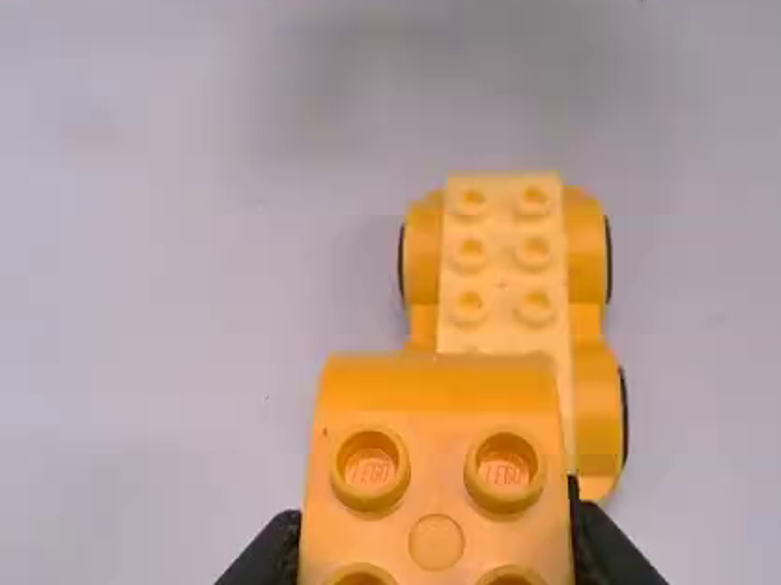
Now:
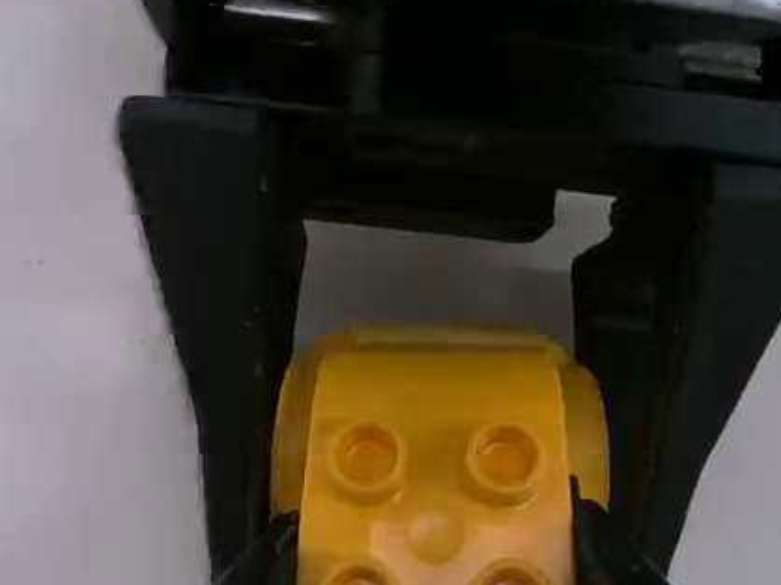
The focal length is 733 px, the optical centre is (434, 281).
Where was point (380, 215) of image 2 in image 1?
moved
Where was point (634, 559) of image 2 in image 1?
on the gripper
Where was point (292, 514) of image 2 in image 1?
on the gripper
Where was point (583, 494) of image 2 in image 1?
on the gripper
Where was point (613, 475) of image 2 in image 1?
moved
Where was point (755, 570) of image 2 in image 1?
out of view
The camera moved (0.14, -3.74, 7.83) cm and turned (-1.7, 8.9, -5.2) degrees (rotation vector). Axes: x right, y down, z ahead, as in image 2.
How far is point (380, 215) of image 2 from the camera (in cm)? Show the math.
Same point in image 1: it moved, so can't triangulate
Depth by eye ≈ 13.0 cm
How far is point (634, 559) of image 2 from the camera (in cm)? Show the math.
Same point in image 1: it moves with the camera, so can't triangulate
Depth by eye ≈ 7.5 cm
